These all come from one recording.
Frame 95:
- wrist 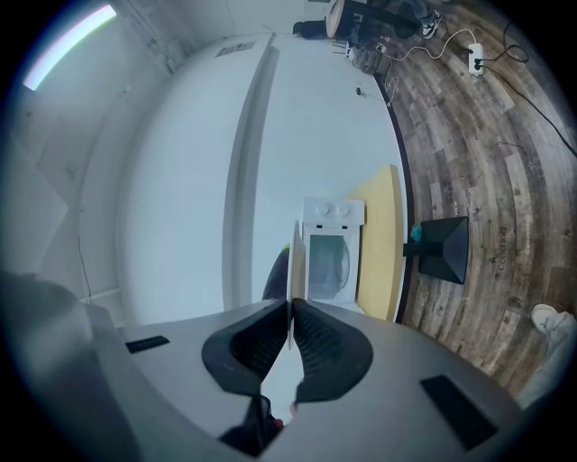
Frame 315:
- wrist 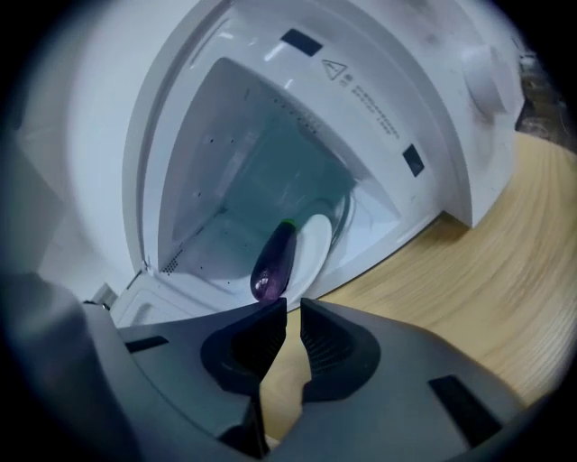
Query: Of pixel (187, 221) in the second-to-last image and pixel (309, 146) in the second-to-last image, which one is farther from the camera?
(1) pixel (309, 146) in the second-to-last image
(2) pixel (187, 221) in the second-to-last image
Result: 1
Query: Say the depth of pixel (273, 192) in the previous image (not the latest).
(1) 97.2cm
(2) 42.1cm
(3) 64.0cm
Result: 1
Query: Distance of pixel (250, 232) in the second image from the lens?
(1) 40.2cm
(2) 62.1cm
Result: 1
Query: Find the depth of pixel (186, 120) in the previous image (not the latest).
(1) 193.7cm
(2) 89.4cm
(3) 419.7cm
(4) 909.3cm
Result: 2
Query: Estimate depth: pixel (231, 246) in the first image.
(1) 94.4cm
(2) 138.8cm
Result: 1
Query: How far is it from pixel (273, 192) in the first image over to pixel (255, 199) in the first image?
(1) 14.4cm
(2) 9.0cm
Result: 1
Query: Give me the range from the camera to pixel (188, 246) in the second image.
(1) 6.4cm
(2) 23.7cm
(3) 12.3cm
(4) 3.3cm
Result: 2
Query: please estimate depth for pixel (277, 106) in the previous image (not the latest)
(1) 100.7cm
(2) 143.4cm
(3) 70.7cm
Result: 1
